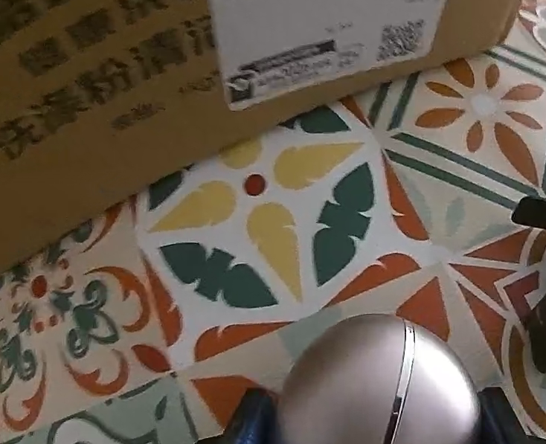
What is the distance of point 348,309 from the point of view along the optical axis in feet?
0.456

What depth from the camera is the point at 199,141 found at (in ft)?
0.509

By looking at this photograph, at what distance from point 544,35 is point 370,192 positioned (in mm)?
122

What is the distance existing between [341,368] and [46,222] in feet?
0.385

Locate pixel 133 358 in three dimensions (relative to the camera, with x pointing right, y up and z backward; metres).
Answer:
(-0.049, -0.044, -0.145)

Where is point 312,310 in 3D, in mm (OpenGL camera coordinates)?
(12, -28, -141)

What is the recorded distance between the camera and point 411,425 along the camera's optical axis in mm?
88

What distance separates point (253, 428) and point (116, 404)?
0.212 feet

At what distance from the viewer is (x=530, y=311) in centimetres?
12.7

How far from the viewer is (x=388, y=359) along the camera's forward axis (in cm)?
9.6

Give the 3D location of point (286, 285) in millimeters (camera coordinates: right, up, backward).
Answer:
(4, -20, -146)

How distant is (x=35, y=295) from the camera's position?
0.534 feet

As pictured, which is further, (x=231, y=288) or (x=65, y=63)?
(x=231, y=288)

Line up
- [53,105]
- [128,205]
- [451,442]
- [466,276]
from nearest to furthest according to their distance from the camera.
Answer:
[451,442]
[53,105]
[466,276]
[128,205]

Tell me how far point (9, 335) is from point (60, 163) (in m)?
0.077

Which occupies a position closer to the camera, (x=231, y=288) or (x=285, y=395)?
(x=285, y=395)

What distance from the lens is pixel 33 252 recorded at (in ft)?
0.537

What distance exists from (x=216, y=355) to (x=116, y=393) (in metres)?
0.039

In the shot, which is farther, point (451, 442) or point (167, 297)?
point (167, 297)

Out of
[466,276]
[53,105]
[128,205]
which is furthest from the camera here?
[128,205]

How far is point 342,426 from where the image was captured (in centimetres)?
9.1

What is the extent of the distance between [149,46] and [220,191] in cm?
6.5

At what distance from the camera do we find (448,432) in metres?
0.088
